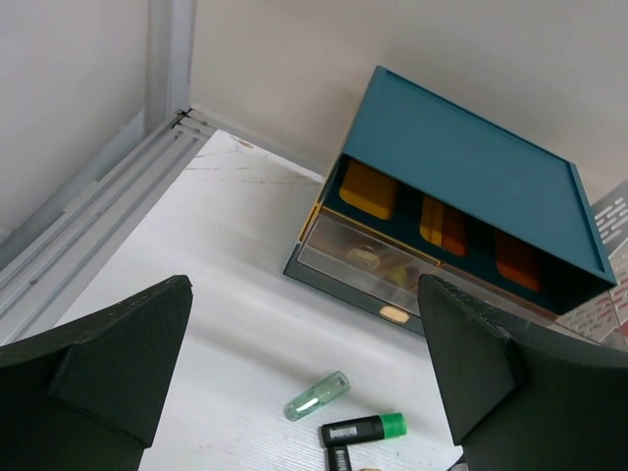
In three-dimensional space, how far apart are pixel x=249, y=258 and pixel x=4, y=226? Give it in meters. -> 0.321 meters
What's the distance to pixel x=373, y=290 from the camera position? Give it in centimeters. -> 52.0 centimeters
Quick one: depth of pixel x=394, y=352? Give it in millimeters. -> 538 millimeters
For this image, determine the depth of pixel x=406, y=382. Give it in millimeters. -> 516 millimeters
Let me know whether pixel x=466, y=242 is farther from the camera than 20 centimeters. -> yep
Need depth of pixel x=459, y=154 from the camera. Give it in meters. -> 0.461 meters
